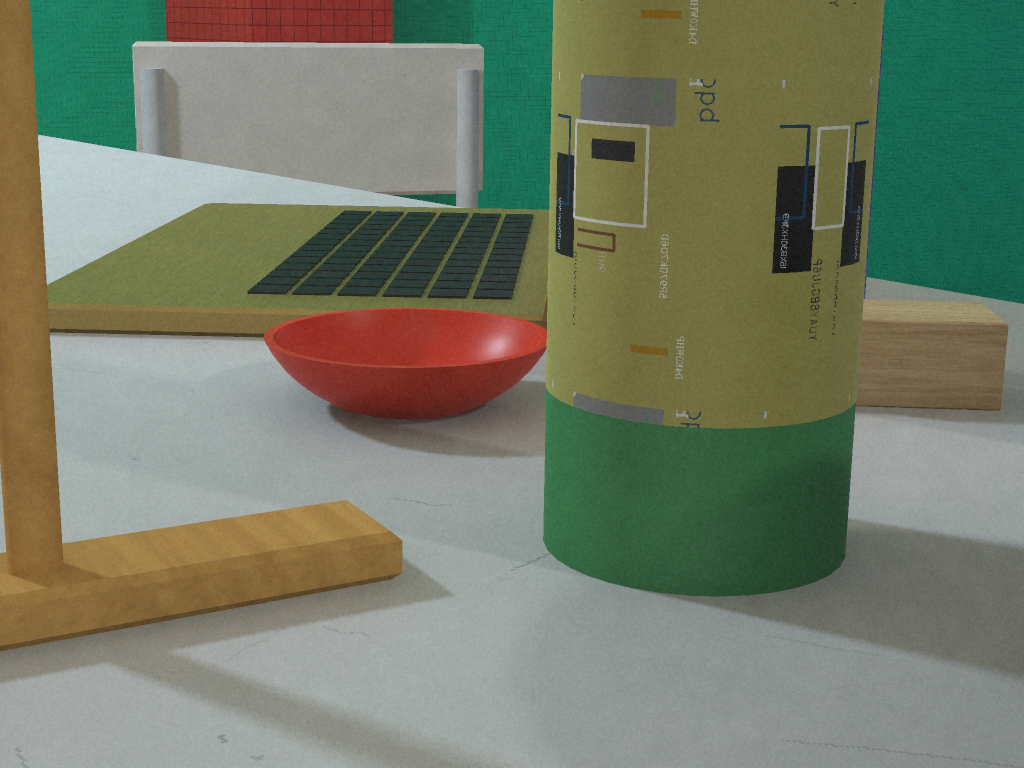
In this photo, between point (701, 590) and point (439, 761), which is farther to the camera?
point (701, 590)

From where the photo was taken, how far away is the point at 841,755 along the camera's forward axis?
278mm

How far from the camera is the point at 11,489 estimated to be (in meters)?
0.320

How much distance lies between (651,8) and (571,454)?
104mm

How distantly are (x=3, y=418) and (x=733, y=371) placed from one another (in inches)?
6.14

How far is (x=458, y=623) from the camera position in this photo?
1.097ft

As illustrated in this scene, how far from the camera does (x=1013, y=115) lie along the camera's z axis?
4118mm

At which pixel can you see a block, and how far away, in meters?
(931,355), 0.516 meters

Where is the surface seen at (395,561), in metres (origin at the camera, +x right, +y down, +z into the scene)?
(-0.027, 0.041, 0.356)

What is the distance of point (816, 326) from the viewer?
0.343m

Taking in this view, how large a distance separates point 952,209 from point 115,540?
13.210 ft

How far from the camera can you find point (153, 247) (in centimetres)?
76.1

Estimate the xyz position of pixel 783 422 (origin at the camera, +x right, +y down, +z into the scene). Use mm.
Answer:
(61, 9, 345)

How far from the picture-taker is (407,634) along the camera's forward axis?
32.8 cm

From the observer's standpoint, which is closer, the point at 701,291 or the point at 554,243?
the point at 701,291

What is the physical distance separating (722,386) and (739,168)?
4.8 centimetres

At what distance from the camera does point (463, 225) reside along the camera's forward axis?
2.793ft

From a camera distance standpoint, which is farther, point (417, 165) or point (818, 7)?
point (417, 165)
